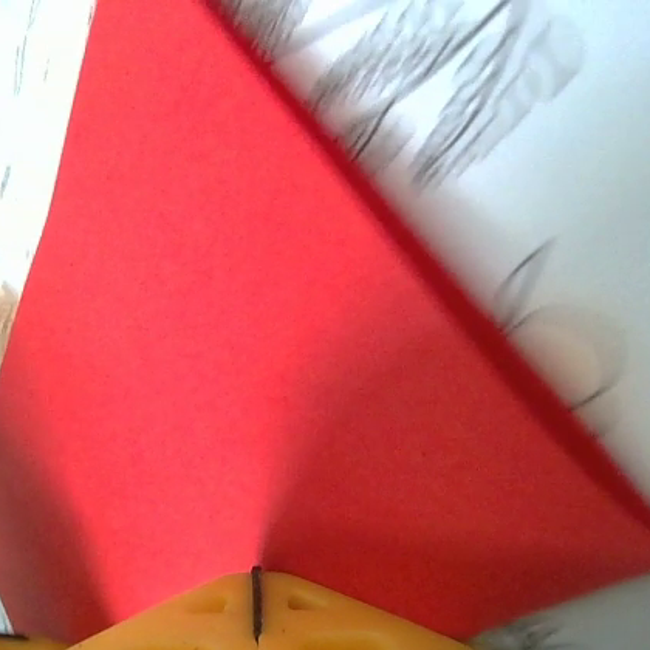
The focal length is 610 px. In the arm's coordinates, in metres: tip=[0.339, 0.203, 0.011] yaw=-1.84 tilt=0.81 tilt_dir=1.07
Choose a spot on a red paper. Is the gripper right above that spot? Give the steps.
Red paper: at (237, 387)
Spot straight below the gripper: (266, 595)
Gap right in the picture ≈ -0.004 m
Gap up in the picture ≈ 0.034 m
Picture right, in the arm's axes = (cos(yaw), sin(yaw)) = (cos(-1.84), sin(-1.84)) = (-0.266, -0.964)
Picture up, in the arm's axes = (-sin(yaw), cos(yaw)) = (0.964, -0.266)
Move = gap right × picture right + gap up × picture up = -0.004 × (-0.266, -0.964) + 0.034 × (0.964, -0.266) = (0.034, -0.005) m
Target = tip + move = (0.339, 0.203) + (0.034, -0.005) = (0.373, 0.198) m
Distance to move = √(0.034² + (-0.005)²) = 0.034 m
Lined up (within 0.02 m)? 0.034 ≥ 0.02, so no
